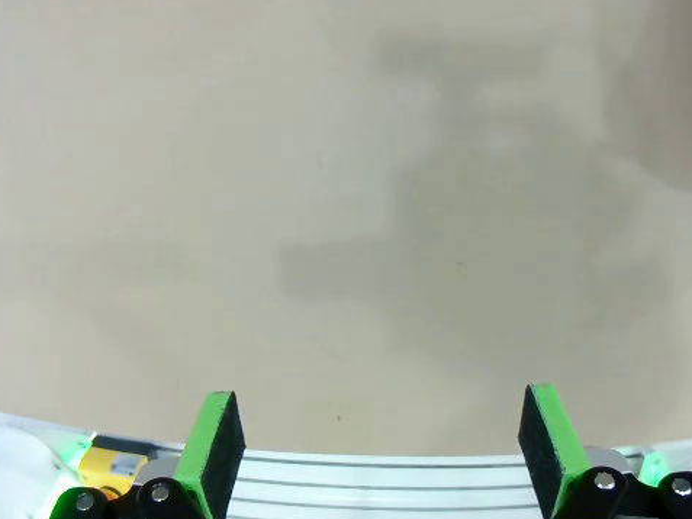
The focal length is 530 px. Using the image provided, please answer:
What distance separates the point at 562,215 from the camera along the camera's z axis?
0.27 metres

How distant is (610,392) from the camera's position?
0.976ft

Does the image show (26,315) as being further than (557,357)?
Yes

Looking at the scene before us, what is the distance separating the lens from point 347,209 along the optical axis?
0.900 ft

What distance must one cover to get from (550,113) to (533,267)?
0.275 feet

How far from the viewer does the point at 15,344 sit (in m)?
0.33

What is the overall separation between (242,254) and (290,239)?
29 millimetres

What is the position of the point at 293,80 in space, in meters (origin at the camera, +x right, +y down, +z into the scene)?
(-0.027, -0.090, 0.255)

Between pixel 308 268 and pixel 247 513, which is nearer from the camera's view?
pixel 308 268

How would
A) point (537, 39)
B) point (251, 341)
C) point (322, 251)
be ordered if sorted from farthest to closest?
point (251, 341) → point (322, 251) → point (537, 39)

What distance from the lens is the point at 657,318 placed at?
0.28 m

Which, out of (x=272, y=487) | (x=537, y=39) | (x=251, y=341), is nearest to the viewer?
(x=537, y=39)

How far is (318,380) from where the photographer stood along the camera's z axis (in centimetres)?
30.9

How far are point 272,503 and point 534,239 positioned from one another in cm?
41.1

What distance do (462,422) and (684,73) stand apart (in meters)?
0.24

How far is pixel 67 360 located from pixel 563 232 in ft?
1.06

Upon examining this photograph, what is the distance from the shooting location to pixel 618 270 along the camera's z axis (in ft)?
0.89

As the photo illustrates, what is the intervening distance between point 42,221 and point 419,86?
0.782 feet

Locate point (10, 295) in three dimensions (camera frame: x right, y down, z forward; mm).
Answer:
(-231, 25, 312)

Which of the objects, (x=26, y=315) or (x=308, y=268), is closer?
(x=308, y=268)

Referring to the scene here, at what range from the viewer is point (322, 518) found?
52.0 centimetres

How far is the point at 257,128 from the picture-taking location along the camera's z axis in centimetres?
26.4

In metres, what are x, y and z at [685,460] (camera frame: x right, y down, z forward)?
(0.352, 0.214, 0.444)
